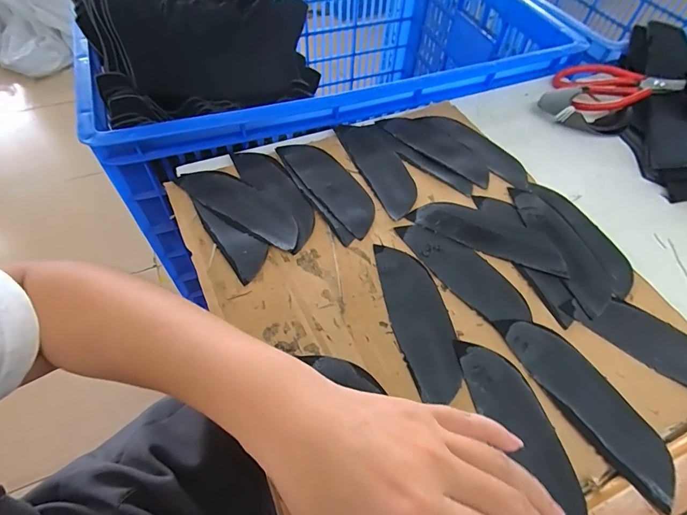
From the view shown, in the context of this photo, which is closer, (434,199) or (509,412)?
(509,412)

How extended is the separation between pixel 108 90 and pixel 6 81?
6.316 ft

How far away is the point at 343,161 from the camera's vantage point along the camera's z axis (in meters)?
0.432

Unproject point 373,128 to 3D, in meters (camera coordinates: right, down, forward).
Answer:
(0.035, -0.154, 0.469)

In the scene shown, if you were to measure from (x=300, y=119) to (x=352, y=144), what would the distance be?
75mm

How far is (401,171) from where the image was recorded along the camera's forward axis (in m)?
0.426

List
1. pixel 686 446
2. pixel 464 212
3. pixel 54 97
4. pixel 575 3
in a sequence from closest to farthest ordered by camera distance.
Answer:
pixel 686 446 < pixel 464 212 < pixel 575 3 < pixel 54 97

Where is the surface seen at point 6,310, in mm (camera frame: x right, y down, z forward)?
(-192, 30, 225)

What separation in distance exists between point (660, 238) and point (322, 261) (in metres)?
0.343

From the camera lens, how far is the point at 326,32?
866 mm

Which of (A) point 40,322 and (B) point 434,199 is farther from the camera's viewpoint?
(B) point 434,199

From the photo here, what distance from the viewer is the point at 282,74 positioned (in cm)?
64.6

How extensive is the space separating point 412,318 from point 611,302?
0.569 feet

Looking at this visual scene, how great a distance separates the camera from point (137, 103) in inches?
16.74

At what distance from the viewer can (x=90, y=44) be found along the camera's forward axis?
0.477 meters

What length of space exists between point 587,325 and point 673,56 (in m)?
0.461

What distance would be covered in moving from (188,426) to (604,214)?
1.660ft

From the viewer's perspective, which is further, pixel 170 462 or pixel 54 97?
pixel 54 97

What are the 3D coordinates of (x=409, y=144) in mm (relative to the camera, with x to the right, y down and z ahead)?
(76, -129, 452)

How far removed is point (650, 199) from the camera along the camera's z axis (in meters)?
0.429

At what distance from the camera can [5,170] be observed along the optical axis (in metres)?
1.575

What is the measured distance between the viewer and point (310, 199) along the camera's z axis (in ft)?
1.296

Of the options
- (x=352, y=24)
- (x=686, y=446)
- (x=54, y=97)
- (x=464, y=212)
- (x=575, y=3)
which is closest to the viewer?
(x=686, y=446)
